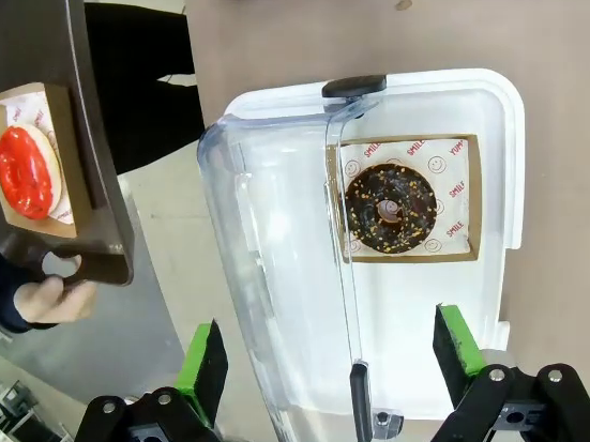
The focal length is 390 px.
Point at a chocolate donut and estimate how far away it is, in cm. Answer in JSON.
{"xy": [391, 231], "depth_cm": 37.9}
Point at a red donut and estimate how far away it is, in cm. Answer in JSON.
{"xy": [27, 166], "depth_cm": 27.5}
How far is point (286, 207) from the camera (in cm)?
44.1
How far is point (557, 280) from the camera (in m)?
0.384
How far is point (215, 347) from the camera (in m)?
0.131
